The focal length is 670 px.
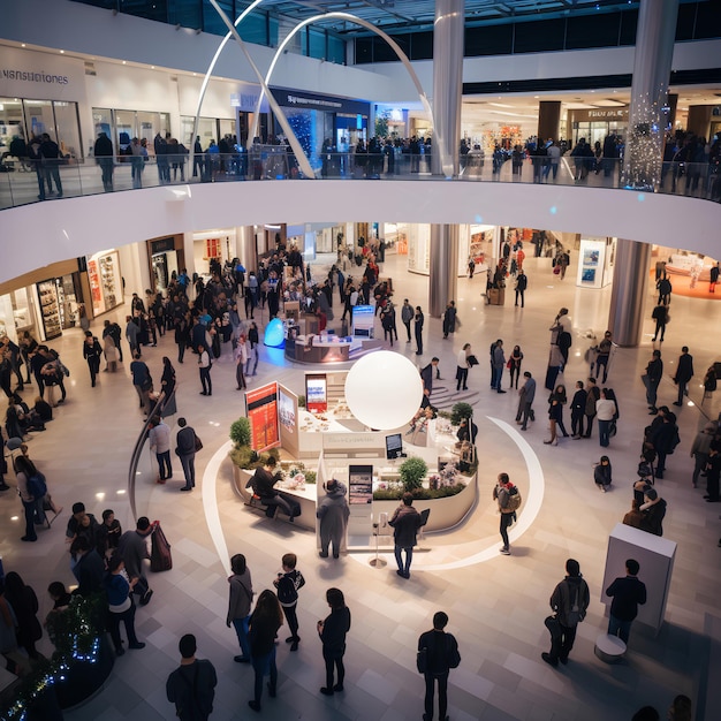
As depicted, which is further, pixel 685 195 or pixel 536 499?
pixel 685 195

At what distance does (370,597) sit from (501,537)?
250 centimetres

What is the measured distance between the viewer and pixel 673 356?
61.9 ft

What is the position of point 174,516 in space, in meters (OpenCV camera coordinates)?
(-2.99, 2.51, 10.77)

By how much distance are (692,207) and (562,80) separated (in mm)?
16287

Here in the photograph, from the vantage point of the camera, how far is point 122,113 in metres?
22.1

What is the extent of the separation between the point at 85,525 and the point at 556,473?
8099 mm

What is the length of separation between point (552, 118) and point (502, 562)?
27546mm

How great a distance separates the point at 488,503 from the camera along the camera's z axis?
1141cm

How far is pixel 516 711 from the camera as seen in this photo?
7.00 metres

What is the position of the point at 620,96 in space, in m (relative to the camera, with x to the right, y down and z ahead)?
(11.55, -11.76, 29.80)

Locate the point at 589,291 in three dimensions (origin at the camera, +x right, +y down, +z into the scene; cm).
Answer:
(924, -277, 2708)

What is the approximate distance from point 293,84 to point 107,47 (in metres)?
10.4

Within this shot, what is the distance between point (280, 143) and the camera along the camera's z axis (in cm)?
2241

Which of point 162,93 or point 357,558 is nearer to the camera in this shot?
point 357,558

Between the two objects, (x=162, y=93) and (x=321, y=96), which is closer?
(x=162, y=93)

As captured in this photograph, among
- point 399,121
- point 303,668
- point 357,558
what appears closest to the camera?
point 303,668

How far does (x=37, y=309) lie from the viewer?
1878cm

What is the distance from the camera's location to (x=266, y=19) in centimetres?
2816

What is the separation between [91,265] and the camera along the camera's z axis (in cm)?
2166

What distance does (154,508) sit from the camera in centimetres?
1099

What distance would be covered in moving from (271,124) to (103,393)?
19114 millimetres

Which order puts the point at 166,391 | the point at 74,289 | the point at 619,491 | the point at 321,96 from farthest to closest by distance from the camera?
the point at 321,96
the point at 74,289
the point at 166,391
the point at 619,491
